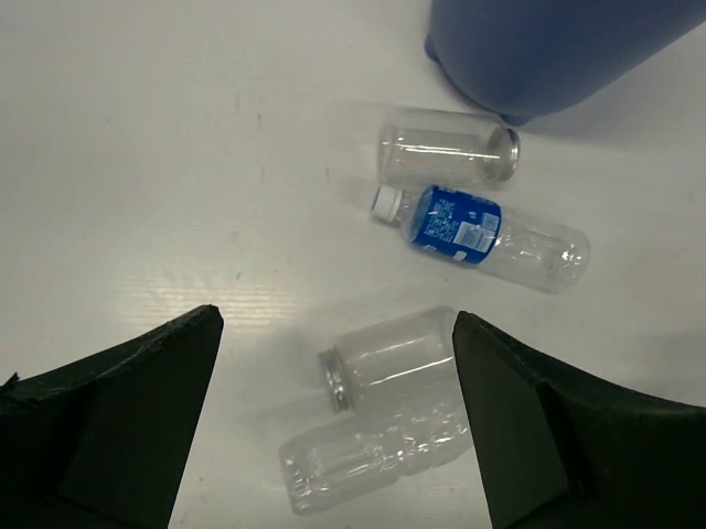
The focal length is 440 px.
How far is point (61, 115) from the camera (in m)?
0.397
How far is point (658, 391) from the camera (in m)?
0.467
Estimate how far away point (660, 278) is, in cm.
48.9
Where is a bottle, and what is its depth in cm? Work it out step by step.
Pixel: (515, 247)
Opposite edges: (375, 199), (584, 269)
Size in pixels = sqrt((584 - 375)^2 + (269 - 199)^2) = 220 px
True size ≈ 22.1 cm
Distance from the camera = focal length * true size / size in pixels = 440 * 22.1 / 220 = 44.2 cm
